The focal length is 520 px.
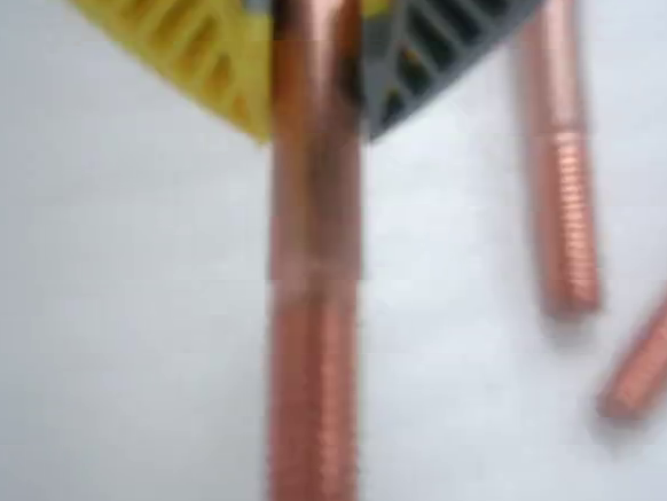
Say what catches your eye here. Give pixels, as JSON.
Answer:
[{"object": "copper bolt", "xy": [313, 312]}]

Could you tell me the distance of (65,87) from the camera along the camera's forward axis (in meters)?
0.198

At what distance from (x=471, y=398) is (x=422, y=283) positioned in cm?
5.0

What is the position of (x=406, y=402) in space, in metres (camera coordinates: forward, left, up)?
(0.208, -0.029, -0.061)

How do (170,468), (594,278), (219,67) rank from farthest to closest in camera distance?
(170,468), (594,278), (219,67)

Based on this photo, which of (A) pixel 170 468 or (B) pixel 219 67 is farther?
(A) pixel 170 468

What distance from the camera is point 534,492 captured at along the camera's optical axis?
20.6cm

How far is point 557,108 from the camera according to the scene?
162mm

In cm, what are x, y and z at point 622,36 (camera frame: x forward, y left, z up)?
(16.0, -9.0, 6.7)

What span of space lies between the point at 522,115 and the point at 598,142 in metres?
0.026

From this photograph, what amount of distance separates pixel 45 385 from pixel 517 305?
20.8cm

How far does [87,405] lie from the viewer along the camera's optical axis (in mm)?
238

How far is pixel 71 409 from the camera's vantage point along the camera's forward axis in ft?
0.785

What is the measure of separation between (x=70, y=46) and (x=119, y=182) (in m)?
0.052

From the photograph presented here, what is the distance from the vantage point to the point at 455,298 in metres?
0.193

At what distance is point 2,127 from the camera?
8.20 inches

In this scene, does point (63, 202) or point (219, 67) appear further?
point (63, 202)

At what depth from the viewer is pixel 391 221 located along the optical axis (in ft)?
0.621
